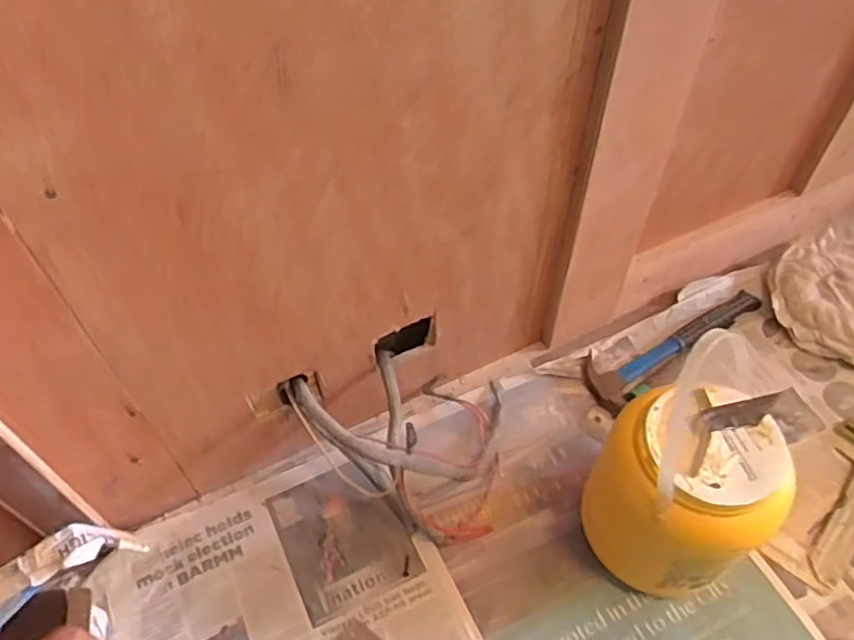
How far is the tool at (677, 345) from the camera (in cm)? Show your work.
Opposite edges: (596, 402), (743, 290)
Real size across the line of sight ~ 23.8 cm
Size in pixels = sqrt((743 - 596)**2 + (402 - 290)**2) = 185 px
Focal length ~ 690 px
Distance = focal length * real size / size in pixels = 690 * 23.8 / 185 = 88.8 cm
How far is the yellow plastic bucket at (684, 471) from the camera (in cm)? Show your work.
Opposite edges: (594, 554), (788, 378)
Real size across the line of sight ~ 23.4 cm
Size in pixels = sqrt((788 - 594)**2 + (554 - 378)**2) = 262 px
Distance = focal length * real size / size in pixels = 690 * 23.4 / 262 = 61.6 cm
